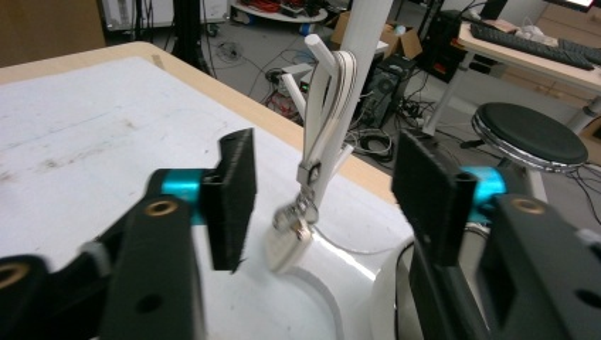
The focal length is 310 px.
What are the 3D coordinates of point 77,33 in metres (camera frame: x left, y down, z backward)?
(1.114, -0.680, -1.526)

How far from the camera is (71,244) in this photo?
0.875 ft

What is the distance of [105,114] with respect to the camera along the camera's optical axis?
404 millimetres

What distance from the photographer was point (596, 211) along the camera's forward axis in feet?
5.21

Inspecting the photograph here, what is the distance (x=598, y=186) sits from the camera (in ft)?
5.85

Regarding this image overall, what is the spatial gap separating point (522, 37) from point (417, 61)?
4.965ft

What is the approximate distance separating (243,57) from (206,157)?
6.240 ft

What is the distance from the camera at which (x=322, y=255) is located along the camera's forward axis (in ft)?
0.96

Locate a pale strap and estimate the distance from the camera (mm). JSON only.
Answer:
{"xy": [333, 106], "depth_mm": 177}

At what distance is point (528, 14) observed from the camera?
192.0cm

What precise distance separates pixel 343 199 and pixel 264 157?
11.5 centimetres

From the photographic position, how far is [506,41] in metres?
1.16

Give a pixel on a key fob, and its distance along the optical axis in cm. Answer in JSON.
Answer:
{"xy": [287, 245], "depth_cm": 25.2}

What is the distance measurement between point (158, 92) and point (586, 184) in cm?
228.2

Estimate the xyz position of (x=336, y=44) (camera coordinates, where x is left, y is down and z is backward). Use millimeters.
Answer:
(-290, -997, -2456)

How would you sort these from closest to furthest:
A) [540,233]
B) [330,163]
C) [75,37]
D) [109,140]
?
1. [540,233]
2. [330,163]
3. [109,140]
4. [75,37]

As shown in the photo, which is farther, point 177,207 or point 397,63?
point 397,63

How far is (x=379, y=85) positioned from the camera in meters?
1.62

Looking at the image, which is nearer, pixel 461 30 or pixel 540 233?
pixel 540 233
